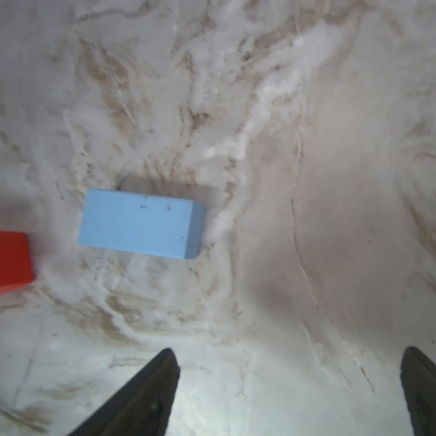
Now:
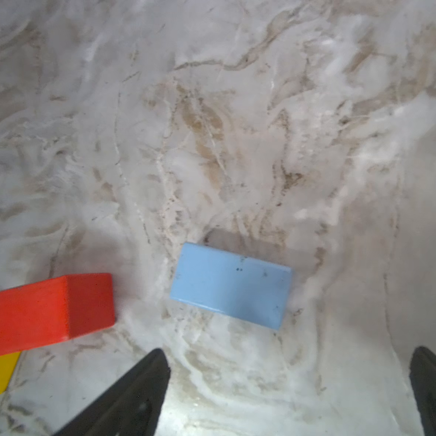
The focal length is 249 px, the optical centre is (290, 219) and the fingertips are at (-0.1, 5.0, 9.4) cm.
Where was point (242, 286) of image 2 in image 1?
[147, 222]
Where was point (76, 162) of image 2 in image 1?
out of view
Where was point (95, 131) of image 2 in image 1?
out of view
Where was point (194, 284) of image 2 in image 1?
[100, 227]
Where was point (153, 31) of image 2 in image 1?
out of view
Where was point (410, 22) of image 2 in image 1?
out of view
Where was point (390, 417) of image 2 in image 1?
[302, 330]
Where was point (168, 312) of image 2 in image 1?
[86, 263]
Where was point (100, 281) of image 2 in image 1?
[10, 238]
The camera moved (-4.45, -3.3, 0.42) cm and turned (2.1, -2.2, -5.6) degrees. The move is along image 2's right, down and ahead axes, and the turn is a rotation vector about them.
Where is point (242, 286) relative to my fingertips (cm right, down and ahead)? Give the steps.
In image 1: (147, 222)
Lens distortion: small
Corrected for the turn = (147, 222) rotated by (-2.1, 2.2, 5.6) degrees = (159, 218)
Disparity in x = 159 - 242 = -83 px
Pixels from centre = 159 - 290 = -131 px
Depth = (focal length * move right - pixels from centre * move ahead) / disparity = (249 * (-4.45) - (-131) * 0.42) / (-83) = (-1108.05 - (-55.02)) / (-83) = -1053.03 / (-83) = 12.7 cm
Right of the camera = (x - centre x) * depth / focal length = (242 - 290) * 12.7 / 249 = -2.4 cm
Down from the camera = (y - centre y) * depth / focal length = (286 - 219) * 12.7 / 249 = 3.4 cm
From the fingertips = (right, down, depth) - fingertips = (-2.4, 3.4, 12.7) - (-0.1, 5.0, 9.4) = (-2.3, -1.6, 3.3) cm
Between the fingers? no
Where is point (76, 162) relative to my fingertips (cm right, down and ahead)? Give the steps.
In image 1: out of view, so can't triangulate
Depth by eye: about 16.6 cm
Right of the camera: about -14.3 cm
Down from the camera: about -3.5 cm
From the fingertips = (right, down, depth) - fingertips = (-14.3, -3.5, 16.6) - (-0.1, 5.0, 9.4) = (-14.2, -8.5, 7.2) cm
Between the fingers? no
